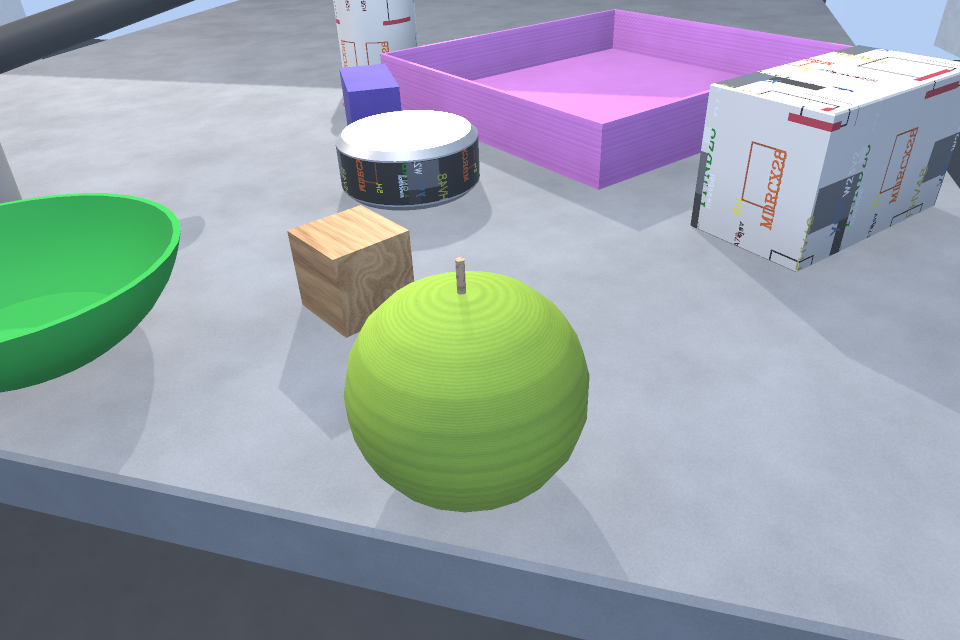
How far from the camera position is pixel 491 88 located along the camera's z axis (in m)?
0.465

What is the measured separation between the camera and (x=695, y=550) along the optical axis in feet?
0.646

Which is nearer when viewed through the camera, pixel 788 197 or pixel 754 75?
pixel 788 197

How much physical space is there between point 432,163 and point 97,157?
0.896 ft

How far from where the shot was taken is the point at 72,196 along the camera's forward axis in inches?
12.97

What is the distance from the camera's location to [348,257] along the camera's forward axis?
0.277 m

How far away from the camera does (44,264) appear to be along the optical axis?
12.92 inches

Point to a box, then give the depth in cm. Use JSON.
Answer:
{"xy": [825, 151], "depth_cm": 29.3}

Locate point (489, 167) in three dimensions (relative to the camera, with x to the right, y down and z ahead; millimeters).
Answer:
(6, -99, 453)

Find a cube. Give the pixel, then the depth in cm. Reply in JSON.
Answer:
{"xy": [350, 265], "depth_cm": 27.9}

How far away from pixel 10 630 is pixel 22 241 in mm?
1166

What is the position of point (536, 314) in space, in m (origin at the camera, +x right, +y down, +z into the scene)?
(0.015, -0.001, 0.189)

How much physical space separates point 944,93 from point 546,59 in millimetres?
399

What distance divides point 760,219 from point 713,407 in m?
0.125

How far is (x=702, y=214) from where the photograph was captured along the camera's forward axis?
36.0 cm

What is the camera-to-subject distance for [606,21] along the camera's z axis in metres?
0.692

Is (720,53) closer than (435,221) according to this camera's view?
No

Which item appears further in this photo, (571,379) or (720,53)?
(720,53)

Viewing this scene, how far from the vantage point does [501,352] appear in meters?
0.177
